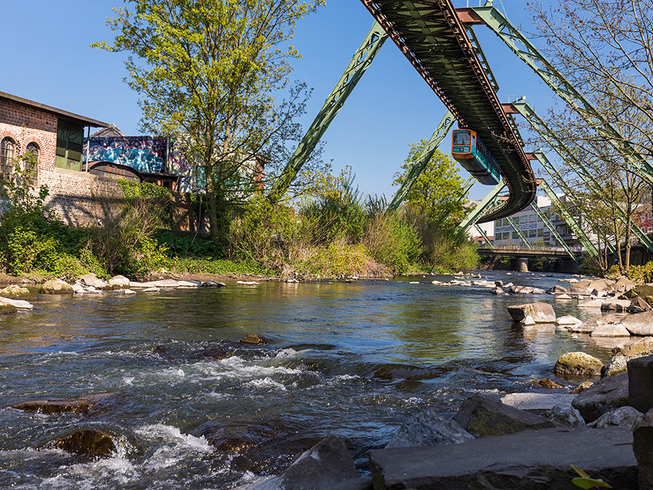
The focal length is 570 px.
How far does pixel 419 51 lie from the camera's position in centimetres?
2167

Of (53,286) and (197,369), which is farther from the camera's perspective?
(53,286)

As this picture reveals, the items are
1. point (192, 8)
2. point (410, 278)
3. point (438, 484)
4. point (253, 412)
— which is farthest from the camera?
point (410, 278)

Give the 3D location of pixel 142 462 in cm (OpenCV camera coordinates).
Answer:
(-108, 127, 328)

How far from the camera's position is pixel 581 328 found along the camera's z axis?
30.7ft

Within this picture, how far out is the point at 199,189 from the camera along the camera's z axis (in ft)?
100

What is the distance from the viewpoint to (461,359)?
6812 millimetres

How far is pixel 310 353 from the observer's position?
6.88 m

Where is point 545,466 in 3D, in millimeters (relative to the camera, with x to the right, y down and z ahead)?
(768, 779, 2010)

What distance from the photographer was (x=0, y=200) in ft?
61.9

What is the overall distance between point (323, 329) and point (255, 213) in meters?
13.8

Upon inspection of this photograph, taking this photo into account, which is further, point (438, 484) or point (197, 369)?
point (197, 369)

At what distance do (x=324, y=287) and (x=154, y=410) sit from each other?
15.0 m

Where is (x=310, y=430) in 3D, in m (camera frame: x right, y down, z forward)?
(-0.11, 1.28, 3.91)

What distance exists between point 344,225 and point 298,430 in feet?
72.6

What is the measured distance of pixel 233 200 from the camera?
77.1 ft

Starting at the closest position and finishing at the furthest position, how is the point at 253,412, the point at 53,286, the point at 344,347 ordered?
1. the point at 253,412
2. the point at 344,347
3. the point at 53,286

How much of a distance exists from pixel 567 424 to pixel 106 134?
1648 inches

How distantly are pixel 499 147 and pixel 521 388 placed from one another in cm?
3171

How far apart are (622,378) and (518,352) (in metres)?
3.26

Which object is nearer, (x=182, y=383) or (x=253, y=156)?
(x=182, y=383)

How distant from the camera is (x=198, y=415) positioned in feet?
13.6

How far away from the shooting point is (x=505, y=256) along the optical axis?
59944 mm
